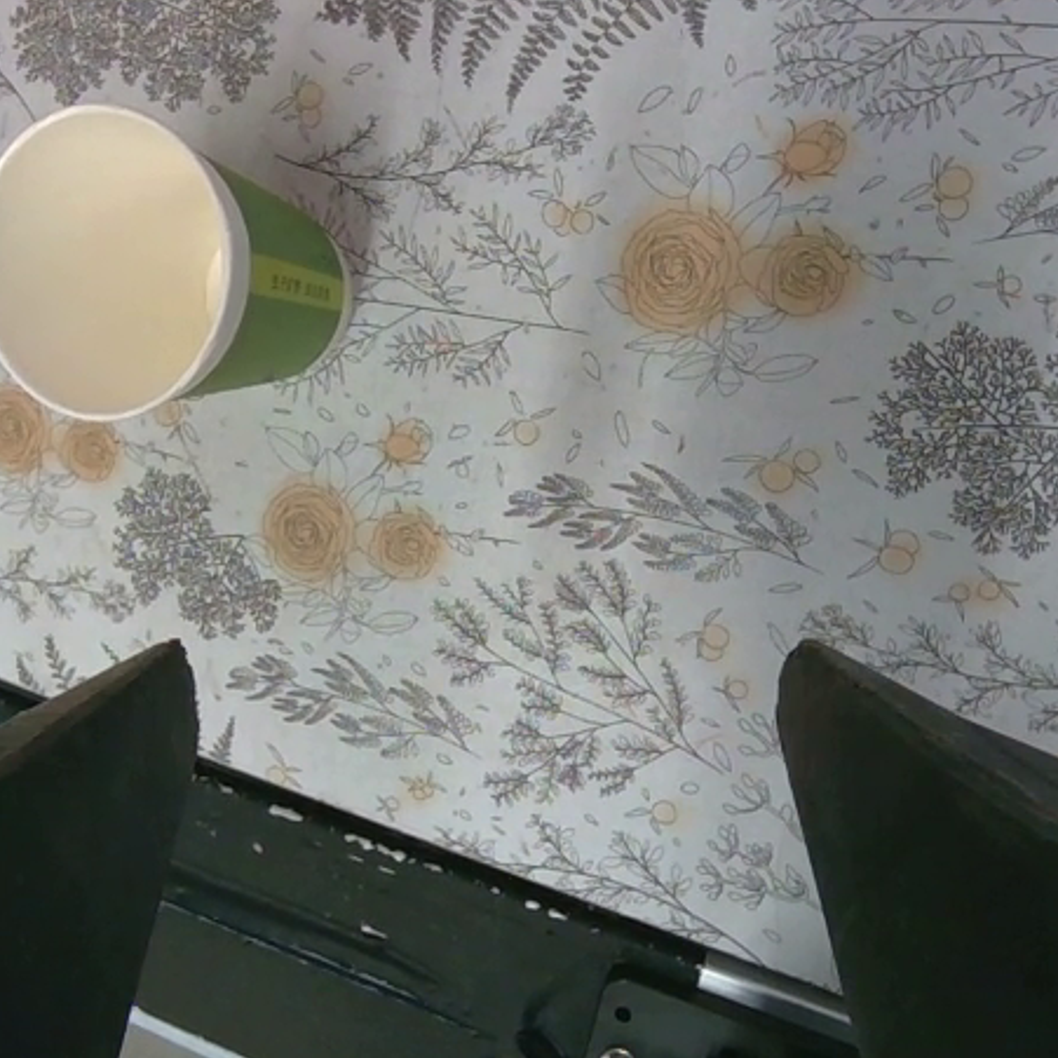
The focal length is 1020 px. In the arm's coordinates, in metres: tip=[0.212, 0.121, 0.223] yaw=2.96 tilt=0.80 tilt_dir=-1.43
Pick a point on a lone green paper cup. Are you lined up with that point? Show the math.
Lone green paper cup: pixel (120, 263)
Spot straight below the gripper: (685, 508)
Error right in the image: about -0.175 m
Error up in the image: about 0.085 m
Image right, in the arm's axes = (cos(yaw), sin(yaw)) = (cos(2.96), sin(2.96)) = (-0.984, 0.181)
Image up, in the arm's axes = (-sin(yaw), cos(yaw)) = (-0.181, -0.984)
Move = error right * image right + error up * image up = -0.175 * (-0.984, 0.181) + 0.085 * (-0.181, -0.984) = (0.157, -0.115) m
Goal = tip + move = (0.212, 0.121) + (0.157, -0.115) = (0.369, 0.006) m
Length of the move = sqrt(0.157^2 + (-0.115)^2) = 0.195 m
Lined up (within 0.02 m)? 0.195 >= 0.02, so no
